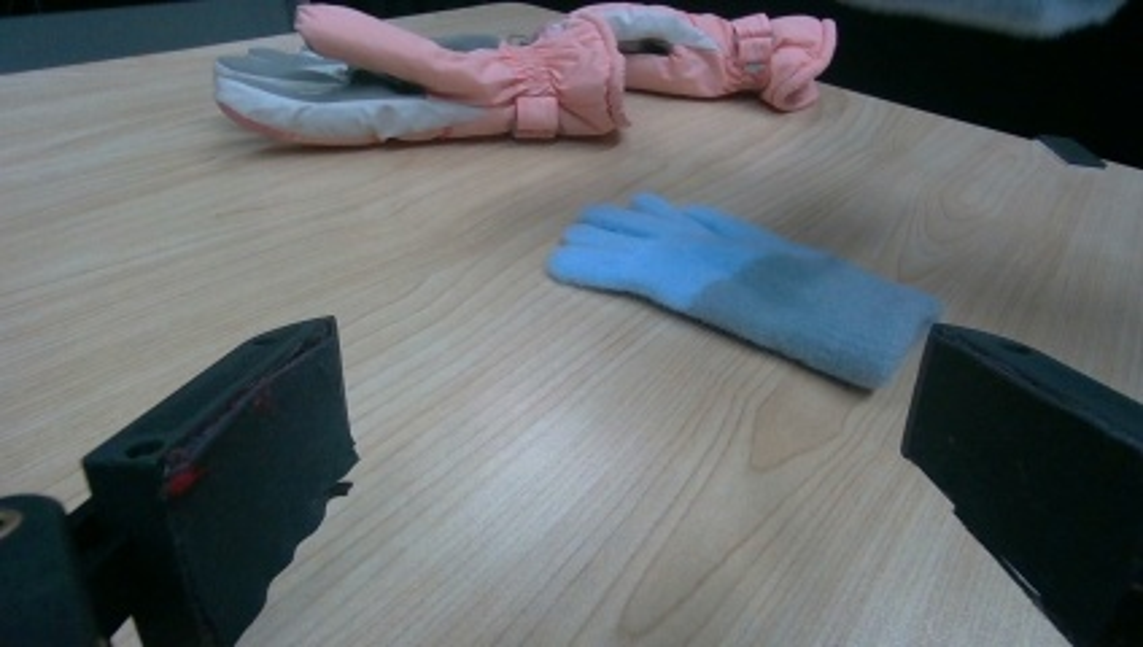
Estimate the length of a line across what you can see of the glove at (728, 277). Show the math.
True span ≈ 12.9 cm
Opposite edges: (576, 223), (912, 342)
Apparent span = √((912 - 576)² + (342 - 223)²) = 356 px
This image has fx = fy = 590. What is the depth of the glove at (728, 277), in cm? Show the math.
Distance from the camera = focal length × true span / apparent span = 590 × 12.9 / 356 = 21.4 cm
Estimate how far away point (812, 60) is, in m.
0.37
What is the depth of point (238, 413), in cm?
6.5
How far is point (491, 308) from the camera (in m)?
0.20
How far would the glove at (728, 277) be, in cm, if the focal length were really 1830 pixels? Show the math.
Distance from the camera = focal length × true span / apparent span = 1830 × 12.9 / 356 = 66.3 cm
